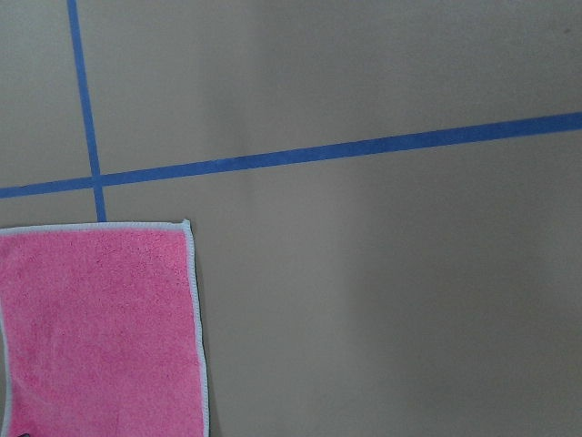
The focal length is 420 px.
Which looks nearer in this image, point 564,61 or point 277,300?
point 564,61

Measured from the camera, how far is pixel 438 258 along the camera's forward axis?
0.280 metres

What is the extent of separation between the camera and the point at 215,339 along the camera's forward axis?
349 mm

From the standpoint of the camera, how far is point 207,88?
0.327 metres

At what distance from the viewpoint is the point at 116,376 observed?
38.7cm

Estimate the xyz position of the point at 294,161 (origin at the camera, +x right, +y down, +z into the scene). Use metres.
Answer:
(0.002, -0.041, 0.308)

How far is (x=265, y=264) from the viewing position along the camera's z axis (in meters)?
0.326

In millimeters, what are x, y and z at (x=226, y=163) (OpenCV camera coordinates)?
(-50, -42, 327)

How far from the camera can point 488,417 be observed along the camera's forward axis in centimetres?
27.9

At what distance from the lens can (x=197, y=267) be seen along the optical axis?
348mm

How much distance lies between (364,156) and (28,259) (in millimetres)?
344

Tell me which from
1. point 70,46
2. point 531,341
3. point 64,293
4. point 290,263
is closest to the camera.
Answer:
point 531,341

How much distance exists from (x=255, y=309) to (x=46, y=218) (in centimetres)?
22.9

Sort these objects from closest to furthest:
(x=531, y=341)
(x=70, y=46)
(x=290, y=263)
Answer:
(x=531, y=341)
(x=290, y=263)
(x=70, y=46)

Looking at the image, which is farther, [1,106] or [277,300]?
[1,106]

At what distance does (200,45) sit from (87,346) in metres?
0.292

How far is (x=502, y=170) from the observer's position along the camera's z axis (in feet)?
0.856

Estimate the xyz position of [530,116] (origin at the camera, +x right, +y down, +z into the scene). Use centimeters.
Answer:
(14.4, -6.1, 25.2)

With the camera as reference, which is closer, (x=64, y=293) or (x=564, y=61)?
(x=564, y=61)

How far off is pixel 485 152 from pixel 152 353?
312 millimetres

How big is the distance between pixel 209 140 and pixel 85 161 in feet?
0.424

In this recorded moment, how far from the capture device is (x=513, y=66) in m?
0.253

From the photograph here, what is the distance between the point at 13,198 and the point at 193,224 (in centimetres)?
20.9
